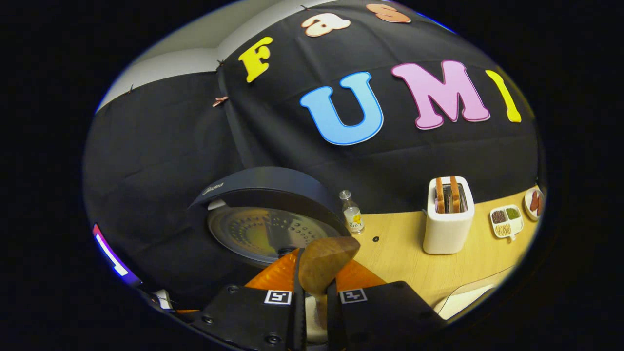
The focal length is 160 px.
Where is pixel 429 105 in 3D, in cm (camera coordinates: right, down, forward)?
(41.3, -29.8, 37.4)

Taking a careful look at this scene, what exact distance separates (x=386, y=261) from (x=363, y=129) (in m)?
0.525

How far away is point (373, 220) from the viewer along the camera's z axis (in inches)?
22.82

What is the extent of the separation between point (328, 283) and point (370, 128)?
57.9cm

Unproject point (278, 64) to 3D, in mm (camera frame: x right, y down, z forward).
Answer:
(-175, -660, 568)

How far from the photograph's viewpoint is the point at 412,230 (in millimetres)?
424

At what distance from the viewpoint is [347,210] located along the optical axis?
52.4 cm

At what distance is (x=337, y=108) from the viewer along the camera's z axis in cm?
56.5

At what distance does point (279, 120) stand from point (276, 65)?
13.98 inches

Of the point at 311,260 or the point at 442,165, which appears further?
the point at 442,165

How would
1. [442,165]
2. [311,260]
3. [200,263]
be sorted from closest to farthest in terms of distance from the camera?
[311,260]
[442,165]
[200,263]

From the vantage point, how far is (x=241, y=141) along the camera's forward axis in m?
0.816

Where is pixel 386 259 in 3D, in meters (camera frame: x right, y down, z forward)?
(0.224, 0.276, 0.377)

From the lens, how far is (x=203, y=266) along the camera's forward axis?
2.162 ft

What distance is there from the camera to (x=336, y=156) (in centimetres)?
64.8

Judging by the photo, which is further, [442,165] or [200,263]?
[200,263]

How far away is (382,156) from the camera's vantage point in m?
0.559

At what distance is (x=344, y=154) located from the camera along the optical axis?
2.059 feet

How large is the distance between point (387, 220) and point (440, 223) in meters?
0.294

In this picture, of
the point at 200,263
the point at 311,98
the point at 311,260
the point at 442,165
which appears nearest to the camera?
the point at 311,260

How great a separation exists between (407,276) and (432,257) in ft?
0.316

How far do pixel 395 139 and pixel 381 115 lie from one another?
113 mm
